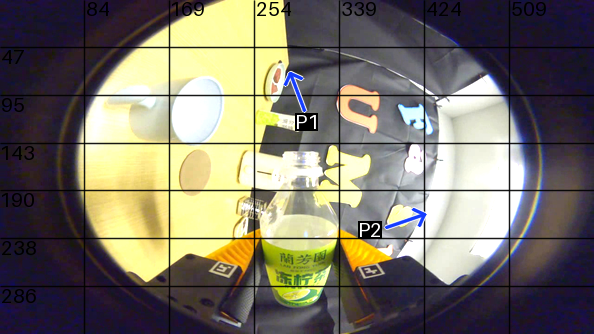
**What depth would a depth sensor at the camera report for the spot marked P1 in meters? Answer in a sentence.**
As far as I can tell, the spot marked P1 is 0.659 meters from the camera.

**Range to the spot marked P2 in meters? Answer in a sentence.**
The spot marked P2 has a depth from the camera of 0.971 meters.

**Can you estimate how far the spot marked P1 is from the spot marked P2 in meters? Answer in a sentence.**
The spot marked P2 and the spot marked P1 sit about 1.665 meters from each other.

